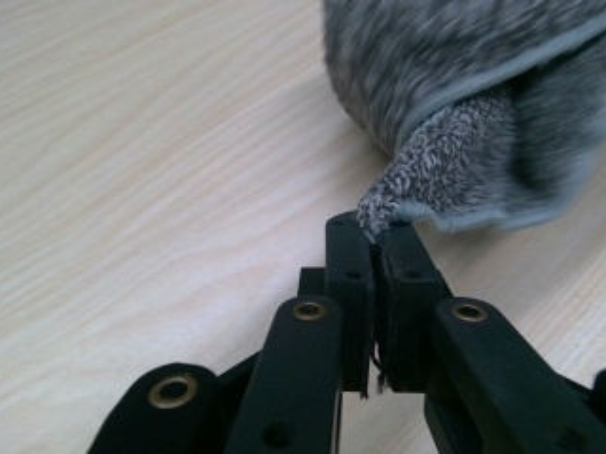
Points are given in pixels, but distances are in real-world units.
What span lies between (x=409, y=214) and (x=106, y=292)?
0.131m

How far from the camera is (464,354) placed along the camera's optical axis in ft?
0.202

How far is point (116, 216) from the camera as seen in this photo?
0.191 m

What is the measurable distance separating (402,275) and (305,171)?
0.394 feet

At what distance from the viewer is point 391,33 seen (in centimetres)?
11.9

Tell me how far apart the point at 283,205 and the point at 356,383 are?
113 millimetres

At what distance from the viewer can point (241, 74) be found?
0.761ft

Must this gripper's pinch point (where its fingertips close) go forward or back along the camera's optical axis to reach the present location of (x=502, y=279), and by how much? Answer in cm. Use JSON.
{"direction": "forward", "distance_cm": 4.3}

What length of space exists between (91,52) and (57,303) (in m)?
0.162

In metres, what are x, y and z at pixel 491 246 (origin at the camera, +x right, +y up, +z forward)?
(0.077, -0.008, 0.163)

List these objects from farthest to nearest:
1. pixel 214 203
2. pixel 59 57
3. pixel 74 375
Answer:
1. pixel 59 57
2. pixel 214 203
3. pixel 74 375

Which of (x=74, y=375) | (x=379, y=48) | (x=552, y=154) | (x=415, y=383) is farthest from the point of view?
(x=74, y=375)

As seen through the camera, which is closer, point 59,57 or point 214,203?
point 214,203

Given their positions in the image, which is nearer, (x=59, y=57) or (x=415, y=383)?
(x=415, y=383)

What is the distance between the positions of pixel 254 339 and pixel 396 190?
0.283 feet

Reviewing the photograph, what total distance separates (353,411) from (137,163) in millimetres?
151

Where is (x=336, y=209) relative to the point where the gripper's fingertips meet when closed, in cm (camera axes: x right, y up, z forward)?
(-0.3, 1.5, 6.8)

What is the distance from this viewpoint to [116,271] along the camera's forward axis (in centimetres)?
17.6

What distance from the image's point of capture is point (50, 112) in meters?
0.230

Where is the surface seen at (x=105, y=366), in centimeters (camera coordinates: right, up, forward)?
(-7.3, -5.1, 15.6)

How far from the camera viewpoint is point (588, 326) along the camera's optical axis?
5.63 inches

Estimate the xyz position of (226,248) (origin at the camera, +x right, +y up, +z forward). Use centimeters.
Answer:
(-3.2, -0.9, 17.7)

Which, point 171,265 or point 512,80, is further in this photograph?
point 171,265

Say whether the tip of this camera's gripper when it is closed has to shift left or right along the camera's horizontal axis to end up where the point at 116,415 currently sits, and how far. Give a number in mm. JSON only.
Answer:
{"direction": "left", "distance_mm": 43}

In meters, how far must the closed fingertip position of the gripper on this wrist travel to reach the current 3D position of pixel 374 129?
0.063

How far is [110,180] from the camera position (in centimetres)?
20.2

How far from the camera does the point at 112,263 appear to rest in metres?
0.178
